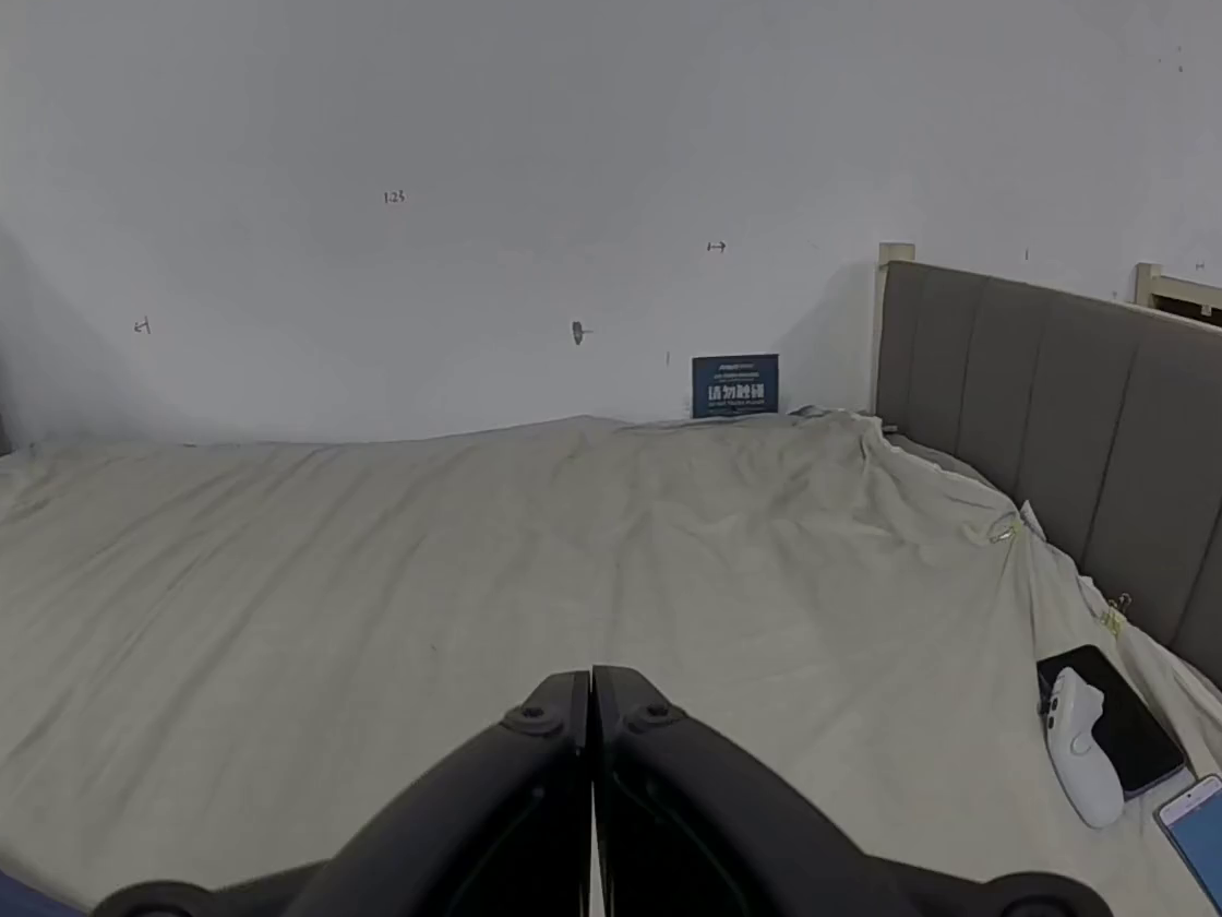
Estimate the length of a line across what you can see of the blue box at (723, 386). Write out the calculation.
Physical size ~ 17.6 cm
Edges: (693, 388), (777, 385)
Size in the image = sqrt((777 - 693)**2 + (388 - 385)**2) = 84 px
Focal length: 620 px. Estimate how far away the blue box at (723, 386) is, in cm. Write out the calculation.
Depth = focal length * physical size / size in the image = 620 * 17.6 / 84 = 129.9 cm
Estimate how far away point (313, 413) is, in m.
1.21
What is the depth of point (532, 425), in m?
1.20
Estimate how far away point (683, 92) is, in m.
1.07
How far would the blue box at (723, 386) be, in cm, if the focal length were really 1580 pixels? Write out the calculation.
Depth = focal length * physical size / size in the image = 1580 * 17.6 / 84 = 331.0 cm
